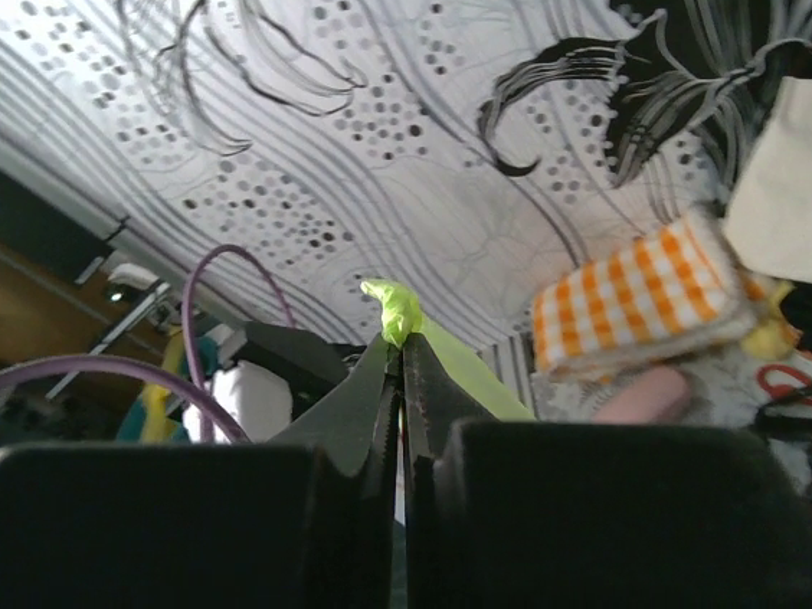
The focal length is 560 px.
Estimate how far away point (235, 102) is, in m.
0.63
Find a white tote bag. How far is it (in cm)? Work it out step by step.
Pixel: (791, 220)
Endpoints: (790, 78), (790, 278)
Size in the image = 278 − 78 = 200 px
Real size ≈ 21.1 cm
Distance = focal length × real size / size in the image = 560 × 21.1 / 200 = 59.1 cm
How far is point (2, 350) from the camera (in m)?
3.21
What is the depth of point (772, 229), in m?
0.60
